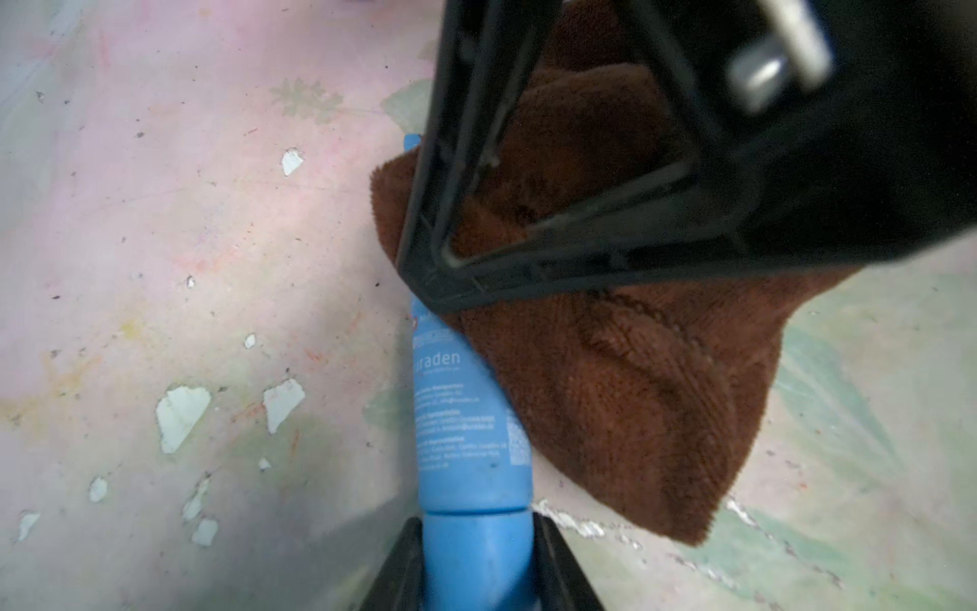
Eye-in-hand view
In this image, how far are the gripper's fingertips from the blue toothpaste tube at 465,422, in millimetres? 30 millimetres
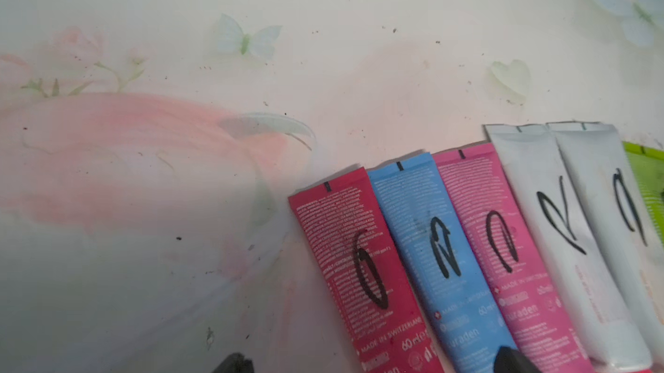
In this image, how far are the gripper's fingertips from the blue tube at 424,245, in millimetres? 73 millimetres
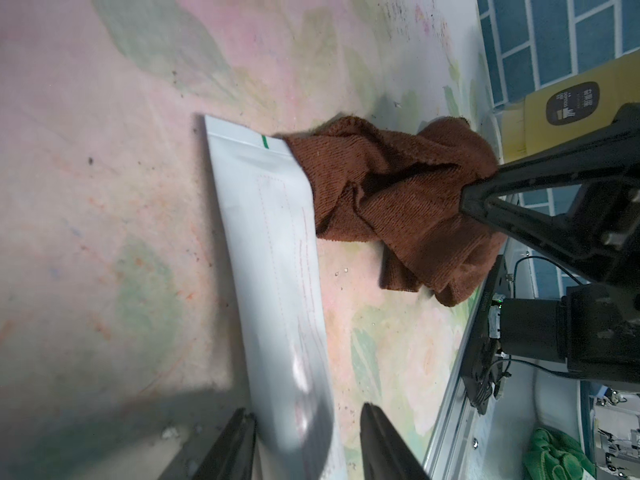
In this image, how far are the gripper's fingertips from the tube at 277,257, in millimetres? 52 millimetres
